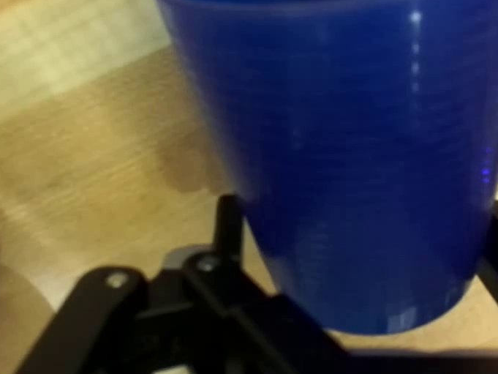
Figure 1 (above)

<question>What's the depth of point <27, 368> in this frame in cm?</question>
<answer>9</answer>
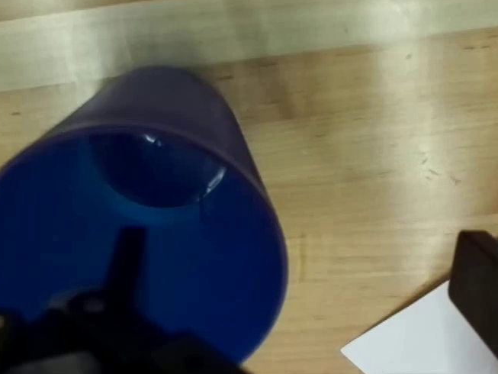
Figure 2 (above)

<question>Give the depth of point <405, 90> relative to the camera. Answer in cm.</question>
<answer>22</answer>
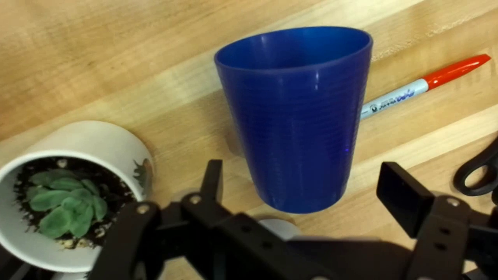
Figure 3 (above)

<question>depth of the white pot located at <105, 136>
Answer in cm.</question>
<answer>18</answer>
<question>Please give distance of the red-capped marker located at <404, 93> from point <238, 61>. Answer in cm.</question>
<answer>13</answer>
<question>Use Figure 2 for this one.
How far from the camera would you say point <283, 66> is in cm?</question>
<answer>22</answer>
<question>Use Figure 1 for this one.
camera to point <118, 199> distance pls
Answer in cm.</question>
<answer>18</answer>
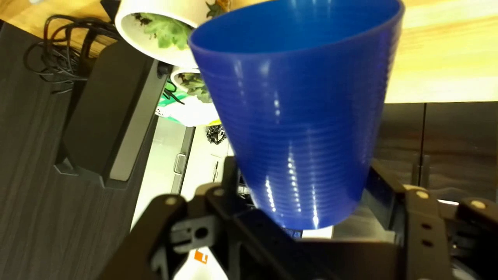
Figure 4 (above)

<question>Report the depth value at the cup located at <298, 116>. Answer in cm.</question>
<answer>9</answer>
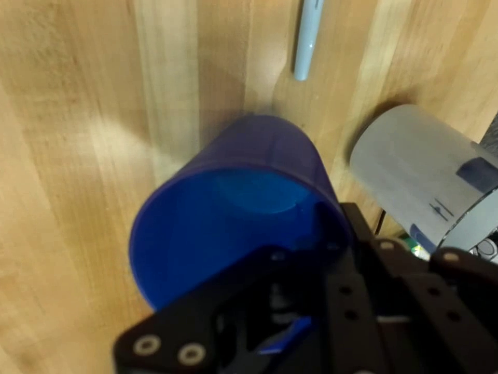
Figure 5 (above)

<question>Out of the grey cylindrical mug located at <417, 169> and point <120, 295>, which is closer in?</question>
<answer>grey cylindrical mug located at <417, 169></answer>
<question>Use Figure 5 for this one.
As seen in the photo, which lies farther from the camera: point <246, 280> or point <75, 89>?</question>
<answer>point <75, 89></answer>
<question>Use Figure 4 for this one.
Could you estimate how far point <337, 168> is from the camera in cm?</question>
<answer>11</answer>
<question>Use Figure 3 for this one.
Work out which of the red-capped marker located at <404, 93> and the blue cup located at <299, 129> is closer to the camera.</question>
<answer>blue cup</answer>
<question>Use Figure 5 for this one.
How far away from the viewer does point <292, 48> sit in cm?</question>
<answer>20</answer>
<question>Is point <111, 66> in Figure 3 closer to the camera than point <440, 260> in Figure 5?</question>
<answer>No</answer>
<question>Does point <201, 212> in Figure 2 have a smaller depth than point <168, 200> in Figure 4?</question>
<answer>No</answer>
